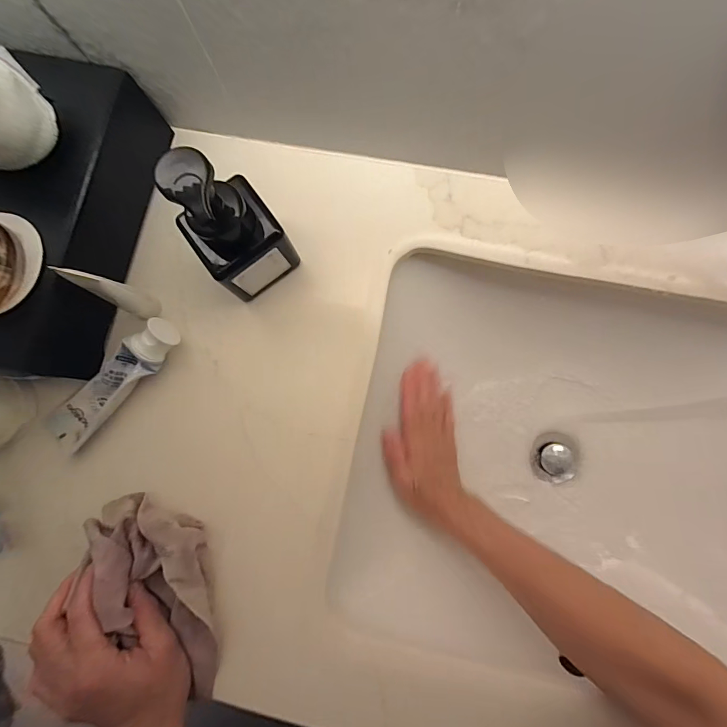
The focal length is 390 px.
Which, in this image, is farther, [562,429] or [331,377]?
[562,429]

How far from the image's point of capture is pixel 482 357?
461 millimetres

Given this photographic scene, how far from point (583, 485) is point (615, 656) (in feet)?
0.68

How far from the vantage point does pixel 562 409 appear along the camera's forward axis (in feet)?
1.55

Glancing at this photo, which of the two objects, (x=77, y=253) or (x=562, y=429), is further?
(x=562, y=429)

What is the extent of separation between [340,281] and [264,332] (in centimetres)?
8.5

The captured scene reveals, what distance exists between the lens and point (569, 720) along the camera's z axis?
0.34 m

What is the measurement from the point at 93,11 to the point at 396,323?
0.34 m

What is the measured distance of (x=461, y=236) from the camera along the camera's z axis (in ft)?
1.18

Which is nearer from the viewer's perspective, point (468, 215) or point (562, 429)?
point (468, 215)

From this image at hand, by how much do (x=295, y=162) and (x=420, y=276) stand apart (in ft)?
0.54

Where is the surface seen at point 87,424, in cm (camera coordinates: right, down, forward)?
(-25.2, 5.5, 35.7)

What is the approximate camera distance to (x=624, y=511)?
44.7 centimetres

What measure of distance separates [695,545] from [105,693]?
0.55m

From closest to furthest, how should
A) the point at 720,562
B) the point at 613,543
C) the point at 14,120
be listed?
the point at 14,120
the point at 720,562
the point at 613,543

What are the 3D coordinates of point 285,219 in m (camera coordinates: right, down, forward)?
(-0.074, -0.136, 0.369)

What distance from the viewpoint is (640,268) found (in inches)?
13.75

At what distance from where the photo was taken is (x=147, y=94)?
1.153 feet

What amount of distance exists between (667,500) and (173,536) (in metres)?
0.50

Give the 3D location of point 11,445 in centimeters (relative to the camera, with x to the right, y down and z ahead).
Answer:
(-32.3, 7.5, 35.8)

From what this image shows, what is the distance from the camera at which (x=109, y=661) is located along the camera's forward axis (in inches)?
10.94

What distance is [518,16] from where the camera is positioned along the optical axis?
0.22 meters

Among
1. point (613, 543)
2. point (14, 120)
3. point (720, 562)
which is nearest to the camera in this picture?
point (14, 120)
